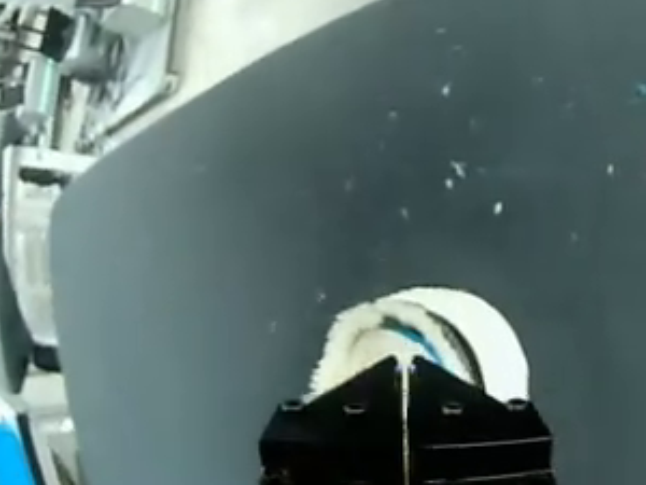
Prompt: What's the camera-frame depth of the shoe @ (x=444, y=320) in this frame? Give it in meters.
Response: 0.144 meters.

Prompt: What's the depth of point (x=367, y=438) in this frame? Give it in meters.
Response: 0.080 meters.

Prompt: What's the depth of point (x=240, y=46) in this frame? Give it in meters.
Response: 1.423 meters.

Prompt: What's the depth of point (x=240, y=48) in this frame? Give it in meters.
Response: 1.423 meters.

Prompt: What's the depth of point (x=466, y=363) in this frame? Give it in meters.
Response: 0.135 meters.

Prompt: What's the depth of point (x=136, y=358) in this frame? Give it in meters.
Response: 0.371 meters.

